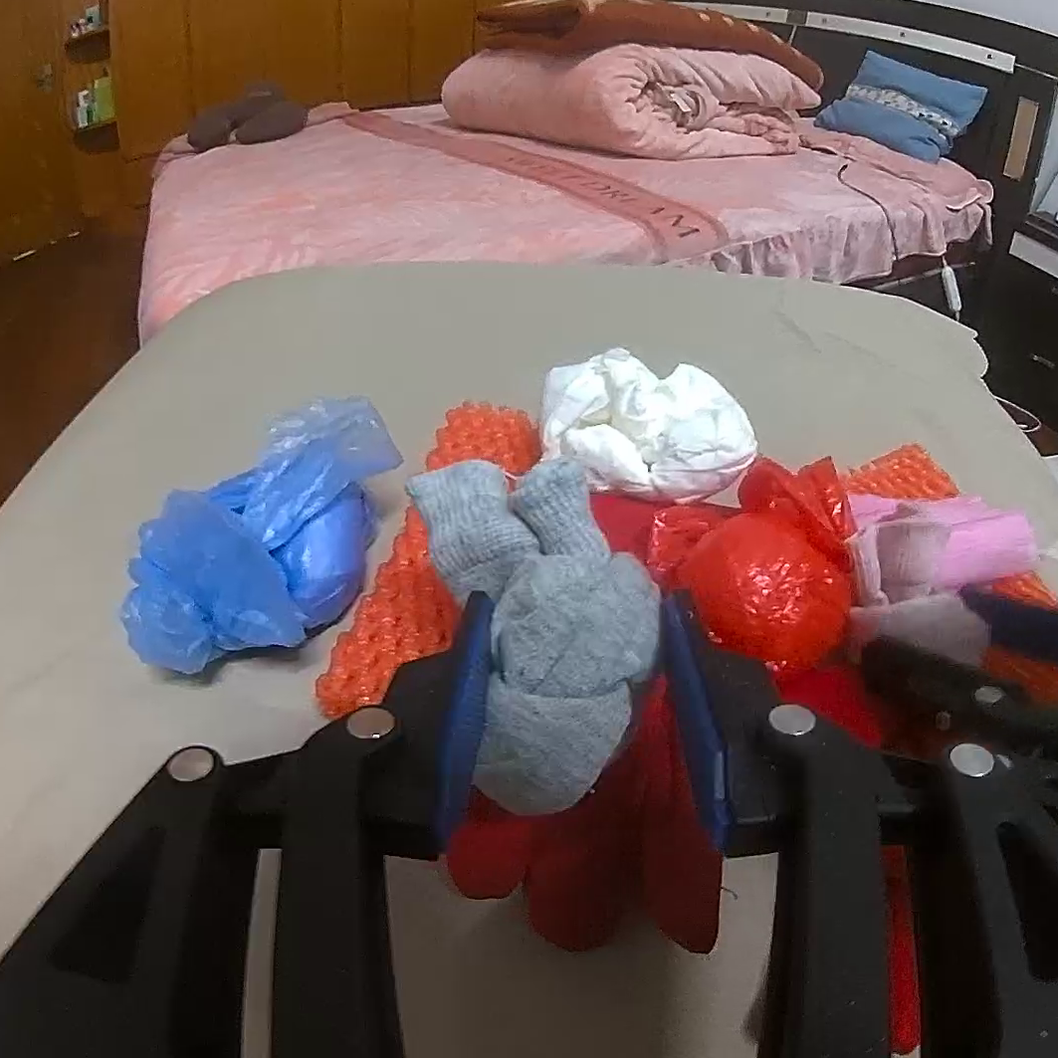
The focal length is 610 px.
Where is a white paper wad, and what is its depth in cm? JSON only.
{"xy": [648, 434], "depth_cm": 20.0}
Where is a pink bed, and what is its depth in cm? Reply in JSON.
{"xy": [529, 199], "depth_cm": 79.9}
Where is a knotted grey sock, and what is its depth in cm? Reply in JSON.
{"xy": [558, 668], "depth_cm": 10.6}
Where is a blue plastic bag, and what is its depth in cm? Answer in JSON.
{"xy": [250, 546], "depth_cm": 14.2}
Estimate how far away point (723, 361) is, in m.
0.33
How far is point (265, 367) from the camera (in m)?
0.30
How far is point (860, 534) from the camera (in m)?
0.17
